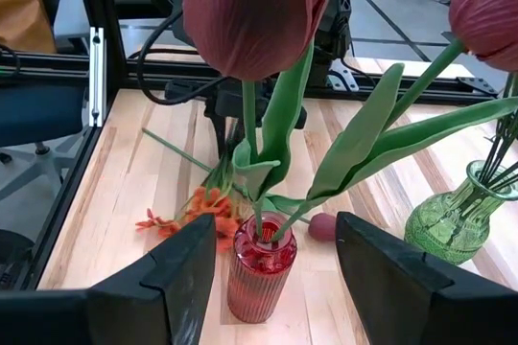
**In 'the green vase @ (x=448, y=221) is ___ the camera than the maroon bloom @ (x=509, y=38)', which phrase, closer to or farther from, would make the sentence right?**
farther from

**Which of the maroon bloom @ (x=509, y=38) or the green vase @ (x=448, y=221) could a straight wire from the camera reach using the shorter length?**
the maroon bloom

